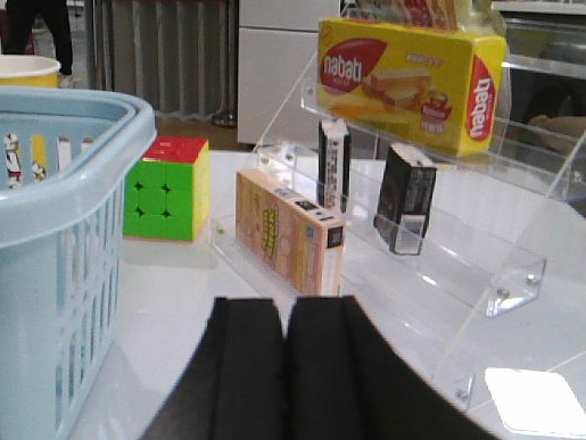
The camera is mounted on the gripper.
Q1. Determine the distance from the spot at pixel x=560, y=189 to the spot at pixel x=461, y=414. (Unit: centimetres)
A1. 33.2

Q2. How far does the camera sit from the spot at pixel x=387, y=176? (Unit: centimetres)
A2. 44.5

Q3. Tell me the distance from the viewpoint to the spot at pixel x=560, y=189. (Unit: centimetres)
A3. 37.3

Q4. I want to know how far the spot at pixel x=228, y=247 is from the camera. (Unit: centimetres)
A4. 59.5

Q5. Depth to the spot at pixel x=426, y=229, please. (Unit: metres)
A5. 0.434

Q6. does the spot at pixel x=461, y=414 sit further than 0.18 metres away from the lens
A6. no

